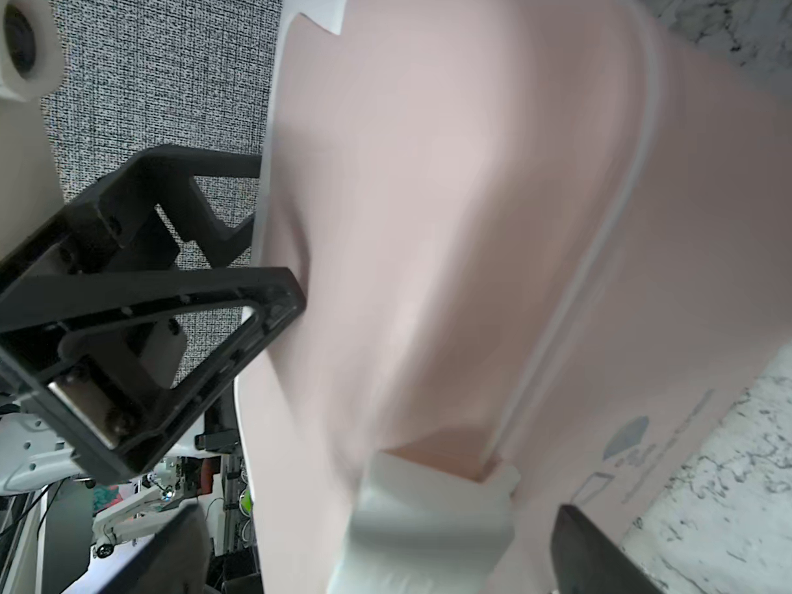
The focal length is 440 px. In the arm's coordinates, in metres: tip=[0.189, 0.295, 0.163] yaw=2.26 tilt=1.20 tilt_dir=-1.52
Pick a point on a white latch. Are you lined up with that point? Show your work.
White latch: at (421, 549)
Going straight down, the gripper lands at: (390, 533)
Error right in the picture ≈ 0.007 m
Error up in the picture ≈ -0.001 m
Picture right, in the arm's axes = (cos(yaw), sin(yaw)) = (cos(2.26), sin(2.26)) = (-0.636, 0.772)
Picture up, in the arm's axes = (-sin(yaw), cos(yaw)) = (-0.772, -0.636)
Move = error right × picture right + error up × picture up = 0.007 × (-0.636, 0.772) + (-0.001) × (-0.772, -0.636) = (-0.004, 0.006) m
Target = tip + move = (0.189, 0.295) + (-0.004, 0.006) = (0.185, 0.301) m
Distance to move = √((-0.004)² + 0.006²) = 0.007 m
Lined up (within 0.02 m)? 0.007 < 0.02, so yes
